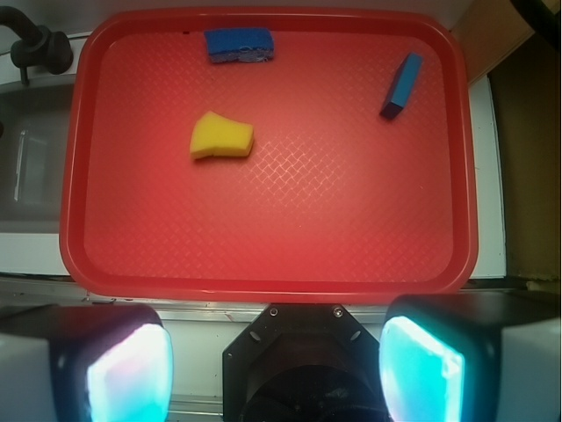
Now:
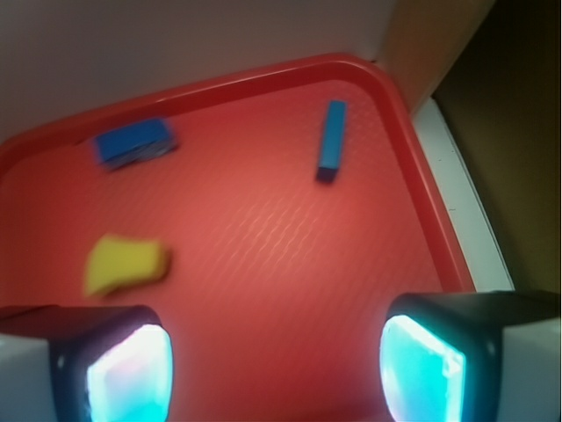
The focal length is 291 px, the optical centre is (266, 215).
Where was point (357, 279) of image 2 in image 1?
[392, 196]
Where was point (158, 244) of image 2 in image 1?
[252, 129]
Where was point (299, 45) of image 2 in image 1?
out of view
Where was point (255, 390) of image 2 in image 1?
[297, 256]
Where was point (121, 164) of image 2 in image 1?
[225, 60]
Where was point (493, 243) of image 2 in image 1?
[499, 201]
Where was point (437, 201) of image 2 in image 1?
[469, 155]
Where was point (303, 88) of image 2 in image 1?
[388, 37]
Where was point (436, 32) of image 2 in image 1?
[508, 24]
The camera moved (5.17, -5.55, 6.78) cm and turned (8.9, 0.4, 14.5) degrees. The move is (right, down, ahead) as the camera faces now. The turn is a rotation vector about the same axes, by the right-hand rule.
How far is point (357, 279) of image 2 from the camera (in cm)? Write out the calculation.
Same point in image 1: (392, 196)
Lens distortion: small
With the camera's turn undone = (392, 196) rotated by (-8.9, -0.4, -14.5) degrees = (386, 210)
Disparity in y = 210 - 279 = -69 px
Pixels from centre = 210 - 215 = -5 px
Depth = (focal length × move down - pixels from centre × move ahead) / disparity = (291 × (-5.55) - (-5) × 6.78) / (-69) = (-1615.05 - (-33.9)) / (-69) = -1581.15 / (-69) = 22.9 cm
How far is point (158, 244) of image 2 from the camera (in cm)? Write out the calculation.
Same point in image 1: (252, 129)
Lens distortion: small
With the camera's turn undone = (252, 129) rotated by (-8.9, -0.4, -14.5) degrees = (236, 182)
Disparity in x = 236 - 158 = 78 px
Pixels from centre = 236 - 266 = -30 px
Depth = (focal length × move right - pixels from centre × move ahead) / disparity = (291 × 5.17 - (-30) × 6.78) / 78 = (1504.47 - (-203.4)) / 78 = 1707.87 / 78 = 21.9 cm
